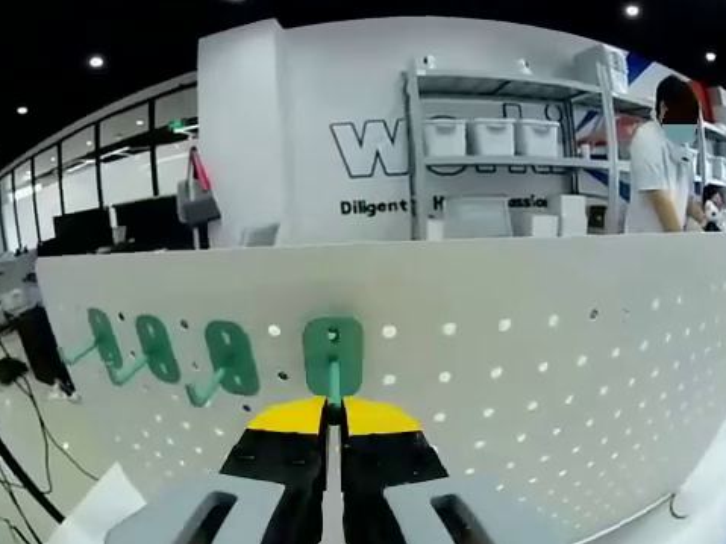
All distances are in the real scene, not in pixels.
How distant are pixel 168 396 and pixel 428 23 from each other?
9.627 ft

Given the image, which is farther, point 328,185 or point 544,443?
point 328,185

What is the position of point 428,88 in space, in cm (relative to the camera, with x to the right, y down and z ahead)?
(49.1, -128.7, 197.9)

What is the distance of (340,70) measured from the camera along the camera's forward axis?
221.9 cm

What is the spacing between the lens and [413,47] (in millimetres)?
2122

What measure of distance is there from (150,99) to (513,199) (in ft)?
13.065

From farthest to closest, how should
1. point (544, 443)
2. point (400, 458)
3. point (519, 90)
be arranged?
point (519, 90) → point (544, 443) → point (400, 458)

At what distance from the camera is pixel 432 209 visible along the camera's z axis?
247.9cm

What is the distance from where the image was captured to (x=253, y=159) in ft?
7.216

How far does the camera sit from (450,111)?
2.258m

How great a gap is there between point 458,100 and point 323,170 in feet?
4.100

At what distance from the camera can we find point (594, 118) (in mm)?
2089

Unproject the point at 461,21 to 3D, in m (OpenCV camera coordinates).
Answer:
(0.903, -2.086, 2.016)

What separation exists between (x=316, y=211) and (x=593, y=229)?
2.343 metres

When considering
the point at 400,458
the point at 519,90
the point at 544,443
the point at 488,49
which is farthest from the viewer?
the point at 488,49

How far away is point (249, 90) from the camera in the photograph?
204.7 centimetres

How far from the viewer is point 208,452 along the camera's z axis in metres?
0.178

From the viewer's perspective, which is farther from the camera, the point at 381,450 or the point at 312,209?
the point at 312,209

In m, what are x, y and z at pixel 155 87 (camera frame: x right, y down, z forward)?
(-2.404, -2.152, 2.705)

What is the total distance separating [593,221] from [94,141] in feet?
18.805

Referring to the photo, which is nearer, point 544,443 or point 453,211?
point 544,443

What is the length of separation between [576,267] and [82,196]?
5115 mm

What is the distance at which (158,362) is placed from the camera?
0.513 feet
